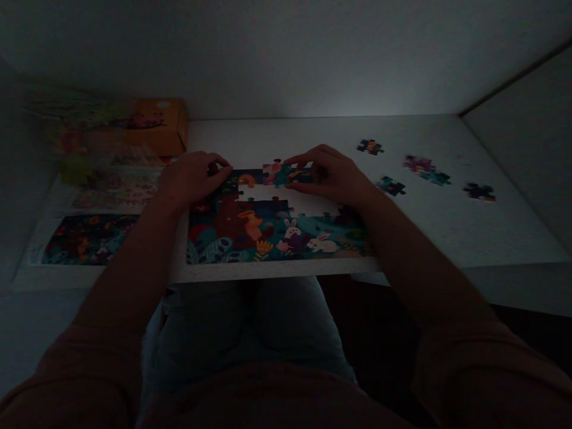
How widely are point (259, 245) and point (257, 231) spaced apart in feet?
0.102

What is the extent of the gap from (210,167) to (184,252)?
0.672ft

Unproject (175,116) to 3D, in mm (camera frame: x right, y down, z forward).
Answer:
(-200, -240, 299)

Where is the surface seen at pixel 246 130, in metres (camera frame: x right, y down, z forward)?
(-0.089, -0.248, 0.398)

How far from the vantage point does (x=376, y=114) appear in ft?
1.581

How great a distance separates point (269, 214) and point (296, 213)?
0.048 meters

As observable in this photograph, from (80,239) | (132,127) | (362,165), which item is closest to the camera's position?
(80,239)

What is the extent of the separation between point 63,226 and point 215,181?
0.277 metres

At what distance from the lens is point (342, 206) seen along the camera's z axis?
365 millimetres

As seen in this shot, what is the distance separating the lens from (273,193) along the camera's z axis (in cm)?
34.6

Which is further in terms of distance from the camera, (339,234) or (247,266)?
(339,234)

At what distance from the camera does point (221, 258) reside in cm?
28.1

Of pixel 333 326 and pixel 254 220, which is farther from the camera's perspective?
pixel 333 326

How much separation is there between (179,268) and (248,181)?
0.235 meters

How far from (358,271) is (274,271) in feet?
0.443

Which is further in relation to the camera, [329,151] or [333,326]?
[333,326]

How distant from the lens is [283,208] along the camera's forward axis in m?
0.338

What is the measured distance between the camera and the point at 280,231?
320mm

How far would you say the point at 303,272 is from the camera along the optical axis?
0.306m

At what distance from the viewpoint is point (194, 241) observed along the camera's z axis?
0.280 meters

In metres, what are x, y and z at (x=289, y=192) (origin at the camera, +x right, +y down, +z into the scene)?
(0.004, -0.056, 0.356)

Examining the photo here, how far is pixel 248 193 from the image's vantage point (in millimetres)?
336

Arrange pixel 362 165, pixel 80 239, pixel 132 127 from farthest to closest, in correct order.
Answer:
pixel 362 165 → pixel 132 127 → pixel 80 239
